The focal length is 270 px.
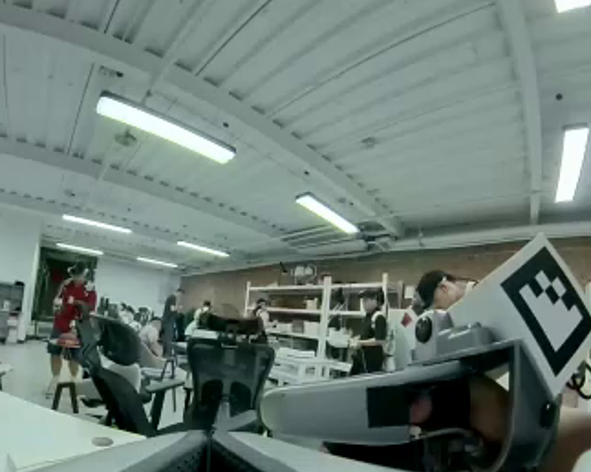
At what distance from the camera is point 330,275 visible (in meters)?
5.12

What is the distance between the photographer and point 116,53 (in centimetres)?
153.8

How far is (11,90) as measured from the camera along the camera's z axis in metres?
1.62

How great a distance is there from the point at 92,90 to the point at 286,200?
2.81m

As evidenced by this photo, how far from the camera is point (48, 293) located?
11.444ft

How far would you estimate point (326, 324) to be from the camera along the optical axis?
4454mm

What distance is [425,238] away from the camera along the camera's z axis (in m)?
4.47

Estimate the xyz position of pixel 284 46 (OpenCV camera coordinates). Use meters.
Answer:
(-0.006, -1.325, 1.868)

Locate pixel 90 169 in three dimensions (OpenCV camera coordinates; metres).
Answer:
(-2.488, -0.980, 2.899)

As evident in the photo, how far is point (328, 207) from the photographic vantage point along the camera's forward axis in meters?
3.51

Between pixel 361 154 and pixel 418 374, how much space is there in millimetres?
3148

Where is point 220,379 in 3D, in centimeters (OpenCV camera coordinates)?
(-41.6, 86.1, 147.2)

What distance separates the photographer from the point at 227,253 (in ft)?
16.27

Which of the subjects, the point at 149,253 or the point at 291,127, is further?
the point at 149,253

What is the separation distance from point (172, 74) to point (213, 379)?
2.16 meters

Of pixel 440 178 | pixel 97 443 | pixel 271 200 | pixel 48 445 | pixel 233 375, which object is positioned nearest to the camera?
pixel 48 445

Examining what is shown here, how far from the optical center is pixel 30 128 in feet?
7.04

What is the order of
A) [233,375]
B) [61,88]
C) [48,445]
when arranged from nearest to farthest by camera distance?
[48,445], [233,375], [61,88]

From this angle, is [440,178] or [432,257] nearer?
[440,178]

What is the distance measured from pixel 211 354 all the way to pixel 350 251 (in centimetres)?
382.7

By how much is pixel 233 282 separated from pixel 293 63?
3834 mm

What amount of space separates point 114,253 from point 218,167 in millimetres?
2627
